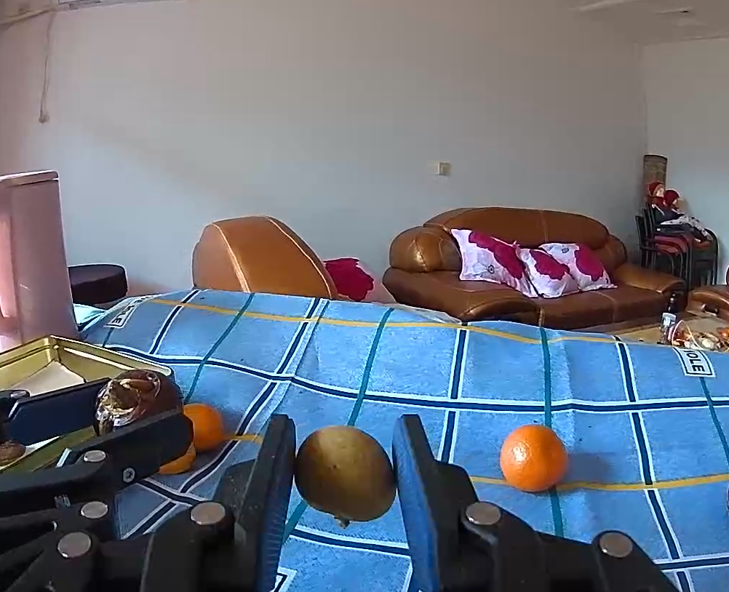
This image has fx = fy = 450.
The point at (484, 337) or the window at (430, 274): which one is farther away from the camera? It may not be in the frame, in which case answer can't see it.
can't see it

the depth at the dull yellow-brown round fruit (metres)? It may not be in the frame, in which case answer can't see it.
approximately 0.106 meters

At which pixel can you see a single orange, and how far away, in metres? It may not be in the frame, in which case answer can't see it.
(533, 457), 0.254 meters

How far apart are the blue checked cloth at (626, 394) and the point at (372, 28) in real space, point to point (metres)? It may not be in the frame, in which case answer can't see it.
approximately 2.846 meters

